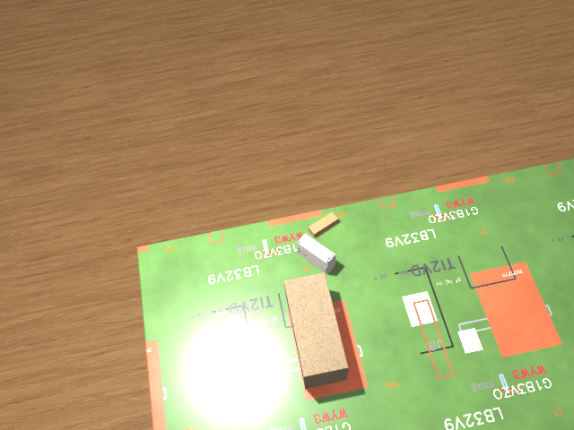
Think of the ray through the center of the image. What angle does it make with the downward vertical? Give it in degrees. 30 deg
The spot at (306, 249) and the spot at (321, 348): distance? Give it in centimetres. 17.7 cm
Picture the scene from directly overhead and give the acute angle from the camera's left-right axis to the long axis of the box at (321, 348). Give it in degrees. 79 deg
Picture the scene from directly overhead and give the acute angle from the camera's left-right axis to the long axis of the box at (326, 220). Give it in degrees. 35 deg
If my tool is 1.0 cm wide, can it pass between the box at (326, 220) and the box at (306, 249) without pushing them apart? Yep
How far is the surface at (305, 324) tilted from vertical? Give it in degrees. 90 deg
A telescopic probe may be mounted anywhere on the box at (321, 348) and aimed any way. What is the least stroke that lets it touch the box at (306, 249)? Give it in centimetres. 2.5 cm
